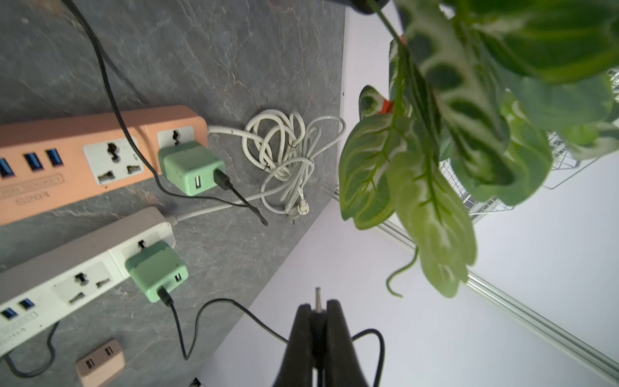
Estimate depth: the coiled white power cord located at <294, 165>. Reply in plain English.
The depth of the coiled white power cord located at <294, 165> is 16.2 inches.
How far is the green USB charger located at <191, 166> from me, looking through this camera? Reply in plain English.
The distance from the camera to the green USB charger located at <191, 166> comes out to 7.5 inches.
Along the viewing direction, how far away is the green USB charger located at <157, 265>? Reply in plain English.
From the look of it, the green USB charger located at <157, 265> is 8.9 inches from the camera.
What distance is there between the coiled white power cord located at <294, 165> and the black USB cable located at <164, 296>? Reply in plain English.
As the crow flies, the coiled white power cord located at <294, 165> to the black USB cable located at <164, 296> is 10.5 inches.
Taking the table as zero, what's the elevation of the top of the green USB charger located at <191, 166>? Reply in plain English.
The top of the green USB charger located at <191, 166> is 3.0 inches above the table.
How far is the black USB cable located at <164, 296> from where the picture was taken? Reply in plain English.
From the lens, the black USB cable located at <164, 296> is about 8.5 inches away.
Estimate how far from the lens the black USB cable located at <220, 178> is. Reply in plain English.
The z-distance from the camera to the black USB cable located at <220, 178> is 8.0 inches.
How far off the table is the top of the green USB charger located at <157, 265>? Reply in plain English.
Measured up from the table, the highest point of the green USB charger located at <157, 265> is at 3.0 inches.
